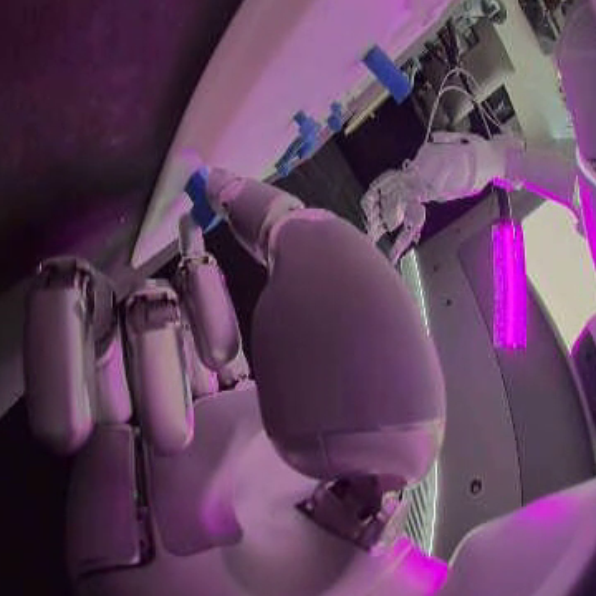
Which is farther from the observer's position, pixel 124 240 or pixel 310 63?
pixel 124 240

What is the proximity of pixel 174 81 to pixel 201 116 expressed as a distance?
0.058ft

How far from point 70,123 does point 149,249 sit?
12.9 centimetres

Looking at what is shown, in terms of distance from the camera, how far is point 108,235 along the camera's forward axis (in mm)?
89

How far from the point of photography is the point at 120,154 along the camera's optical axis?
5.6cm

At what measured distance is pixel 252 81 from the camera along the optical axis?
0.061m

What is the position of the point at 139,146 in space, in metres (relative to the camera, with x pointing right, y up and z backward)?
(-0.061, 0.047, -0.063)

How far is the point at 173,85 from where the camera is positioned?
52 millimetres

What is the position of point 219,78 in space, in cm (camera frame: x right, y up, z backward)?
(-2.6, 6.3, -6.0)

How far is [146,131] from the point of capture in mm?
60

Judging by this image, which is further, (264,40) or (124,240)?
(124,240)

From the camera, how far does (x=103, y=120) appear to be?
0.039 m

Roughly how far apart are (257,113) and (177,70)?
43 millimetres

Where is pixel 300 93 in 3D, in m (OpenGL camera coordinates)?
(0.005, 0.089, -0.102)

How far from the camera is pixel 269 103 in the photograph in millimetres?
85

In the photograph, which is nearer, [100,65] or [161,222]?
[100,65]

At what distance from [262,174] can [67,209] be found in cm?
25.6

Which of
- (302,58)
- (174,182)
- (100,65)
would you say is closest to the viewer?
(100,65)

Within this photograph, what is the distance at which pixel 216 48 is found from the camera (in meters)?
0.053

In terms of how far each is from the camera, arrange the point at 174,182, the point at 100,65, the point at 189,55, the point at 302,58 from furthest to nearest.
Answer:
the point at 174,182, the point at 302,58, the point at 189,55, the point at 100,65

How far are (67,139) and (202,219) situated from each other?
0.078m

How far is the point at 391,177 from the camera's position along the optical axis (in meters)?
0.410

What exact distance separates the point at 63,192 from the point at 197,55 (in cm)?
6.1
